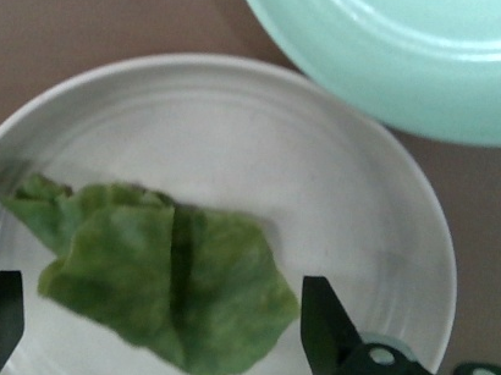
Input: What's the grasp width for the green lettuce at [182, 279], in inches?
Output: Around 2.0 inches
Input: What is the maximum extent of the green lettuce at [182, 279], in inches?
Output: Around 4.5 inches
